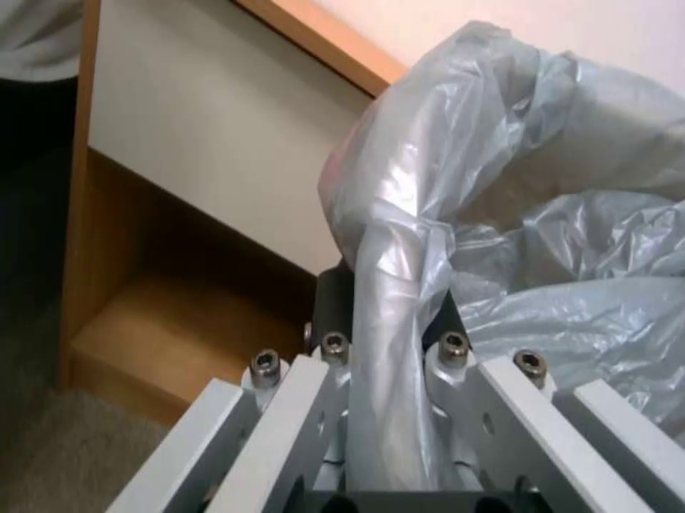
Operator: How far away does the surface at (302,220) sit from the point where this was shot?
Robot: Looks like 327 millimetres.
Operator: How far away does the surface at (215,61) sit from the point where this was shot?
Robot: Looks like 279 millimetres.
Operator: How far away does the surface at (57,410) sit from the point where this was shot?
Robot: Looks like 424 millimetres.
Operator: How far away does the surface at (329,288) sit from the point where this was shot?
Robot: Looks like 127 millimetres.
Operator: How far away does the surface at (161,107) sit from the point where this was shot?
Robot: Looks like 295 millimetres.
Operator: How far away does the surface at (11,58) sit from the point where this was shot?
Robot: Looks like 284 millimetres.
